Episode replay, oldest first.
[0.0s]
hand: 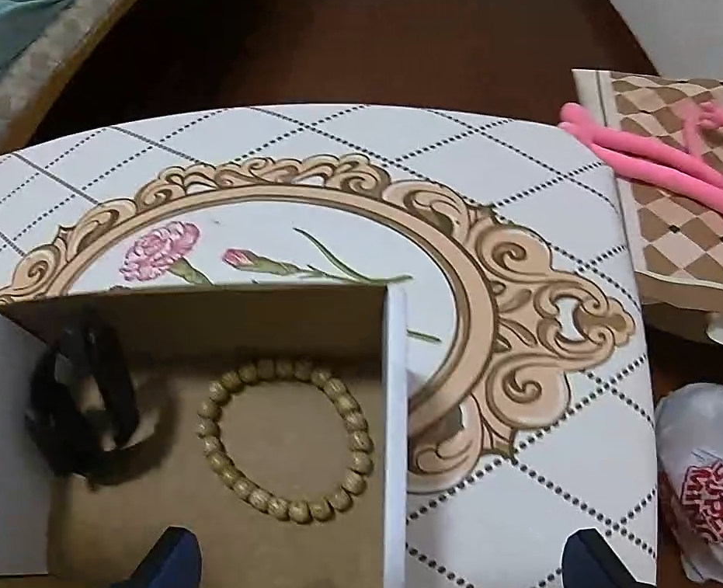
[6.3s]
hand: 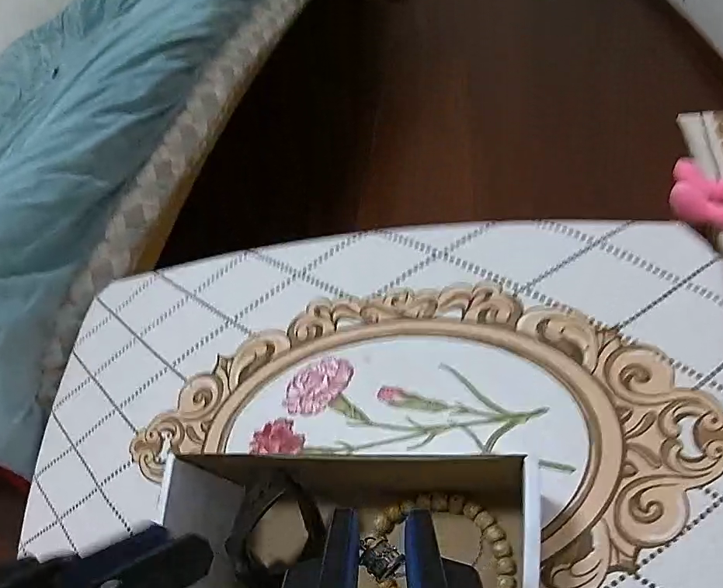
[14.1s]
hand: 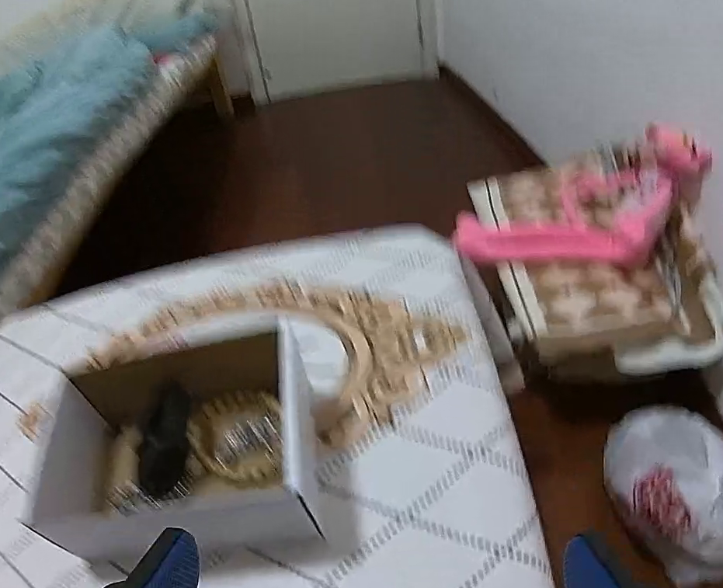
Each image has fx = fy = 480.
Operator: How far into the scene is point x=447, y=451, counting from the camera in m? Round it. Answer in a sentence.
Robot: The camera is separated from point x=447, y=451 by 0.29 m.
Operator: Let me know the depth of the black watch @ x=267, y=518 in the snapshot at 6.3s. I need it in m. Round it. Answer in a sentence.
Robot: Seen from the camera, the black watch @ x=267, y=518 in the snapshot at 6.3s lies at a depth of 0.26 m.
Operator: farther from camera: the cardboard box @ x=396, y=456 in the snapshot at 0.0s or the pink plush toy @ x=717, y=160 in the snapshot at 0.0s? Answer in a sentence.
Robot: Measured from the camera, the farther of the cardboard box @ x=396, y=456 in the snapshot at 0.0s and the pink plush toy @ x=717, y=160 in the snapshot at 0.0s is the pink plush toy.
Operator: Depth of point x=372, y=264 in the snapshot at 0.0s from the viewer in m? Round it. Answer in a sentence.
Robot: Point x=372, y=264 in the snapshot at 0.0s lies at roughly 0.25 m from the camera.
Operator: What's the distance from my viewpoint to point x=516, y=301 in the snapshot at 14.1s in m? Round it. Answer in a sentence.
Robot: By my estimate, point x=516, y=301 in the snapshot at 14.1s is 0.73 m from the camera.
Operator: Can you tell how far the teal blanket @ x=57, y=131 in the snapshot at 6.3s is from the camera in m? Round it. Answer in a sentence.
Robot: The distance between the camera and the teal blanket @ x=57, y=131 in the snapshot at 6.3s comes out to 0.50 m.
